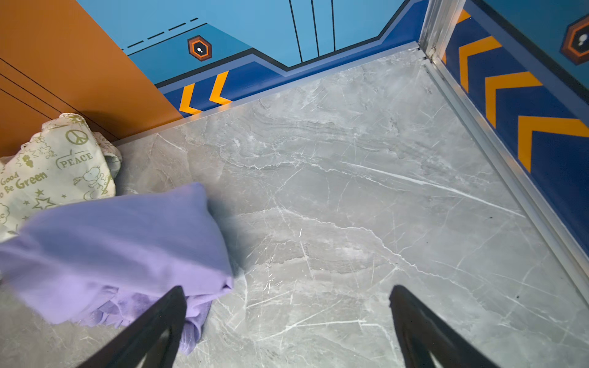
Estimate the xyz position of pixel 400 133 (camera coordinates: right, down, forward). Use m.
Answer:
(0.186, -0.069, 0.339)

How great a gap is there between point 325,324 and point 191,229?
204 mm

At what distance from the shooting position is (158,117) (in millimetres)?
524

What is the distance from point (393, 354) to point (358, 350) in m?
0.04

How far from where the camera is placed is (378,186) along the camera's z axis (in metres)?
0.31

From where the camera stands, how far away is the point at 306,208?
325 mm

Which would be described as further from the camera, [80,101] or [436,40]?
[80,101]

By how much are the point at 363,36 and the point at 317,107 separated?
172 mm

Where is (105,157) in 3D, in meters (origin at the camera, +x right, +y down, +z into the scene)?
(-0.403, -0.043, 0.457)

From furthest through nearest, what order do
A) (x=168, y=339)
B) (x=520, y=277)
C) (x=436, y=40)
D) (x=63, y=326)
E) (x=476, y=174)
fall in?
(x=436, y=40) > (x=63, y=326) > (x=476, y=174) > (x=520, y=277) > (x=168, y=339)

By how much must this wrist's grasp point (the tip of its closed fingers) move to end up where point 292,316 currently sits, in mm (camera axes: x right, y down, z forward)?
(7, 117, 174)

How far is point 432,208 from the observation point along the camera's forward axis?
11.03 inches

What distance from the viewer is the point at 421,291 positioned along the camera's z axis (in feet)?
0.81

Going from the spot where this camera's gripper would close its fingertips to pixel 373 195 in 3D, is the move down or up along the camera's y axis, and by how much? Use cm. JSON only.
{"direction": "up", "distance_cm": 2.7}

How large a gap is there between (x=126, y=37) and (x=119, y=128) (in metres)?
0.25

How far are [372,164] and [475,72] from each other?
0.823ft

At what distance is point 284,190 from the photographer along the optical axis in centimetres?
34.8

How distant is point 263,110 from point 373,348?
0.41m

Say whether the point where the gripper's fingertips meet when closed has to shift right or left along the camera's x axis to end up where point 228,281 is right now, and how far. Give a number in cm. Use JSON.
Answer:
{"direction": "left", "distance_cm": 7.4}

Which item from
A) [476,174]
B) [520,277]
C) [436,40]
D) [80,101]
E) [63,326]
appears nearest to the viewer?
[520,277]

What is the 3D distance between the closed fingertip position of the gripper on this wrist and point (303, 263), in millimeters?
209

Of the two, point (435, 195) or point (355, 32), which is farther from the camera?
point (355, 32)

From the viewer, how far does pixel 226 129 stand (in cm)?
44.6

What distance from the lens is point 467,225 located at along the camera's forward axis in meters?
0.26

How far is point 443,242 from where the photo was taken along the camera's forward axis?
0.26 metres

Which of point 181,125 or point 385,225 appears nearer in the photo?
point 385,225

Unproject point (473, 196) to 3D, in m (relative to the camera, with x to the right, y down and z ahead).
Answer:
(0.247, 0.022, 0.274)
